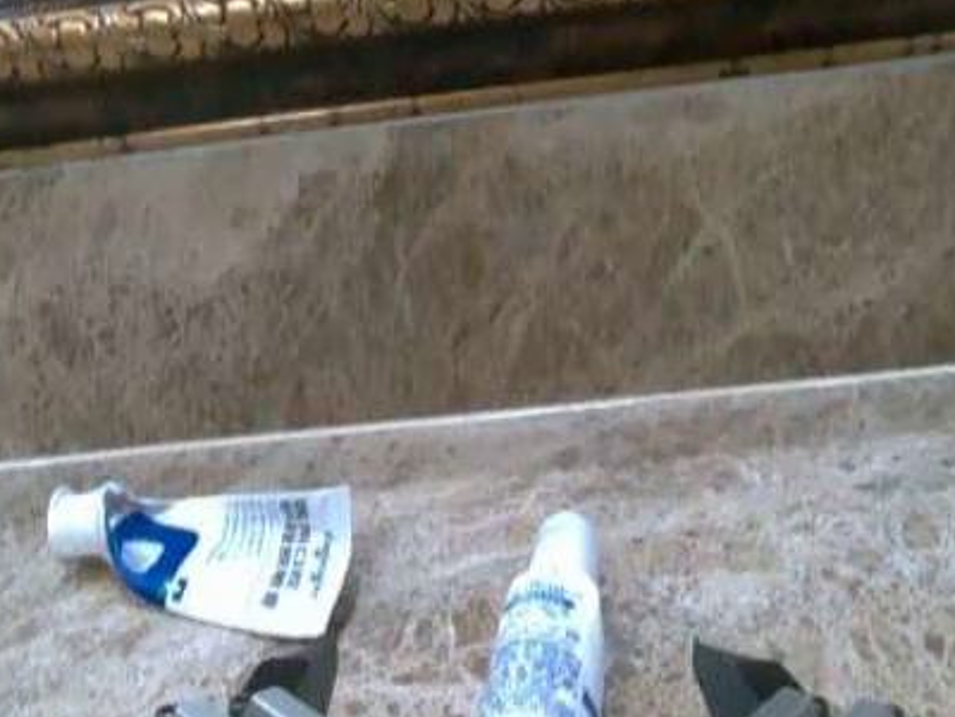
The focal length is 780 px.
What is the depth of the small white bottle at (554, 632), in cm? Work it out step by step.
Real size: about 3.6 cm
Opposite edges: (498, 629), (605, 635)
Size in the image = sqrt((605 - 498)^2 + (635 - 629)^2) = 107 px
Distance = focal length * real size / size in the image = 780 * 3.6 / 107 = 26.2 cm
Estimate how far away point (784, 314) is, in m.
0.402
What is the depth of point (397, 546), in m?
0.353
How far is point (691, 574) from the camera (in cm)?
31.8
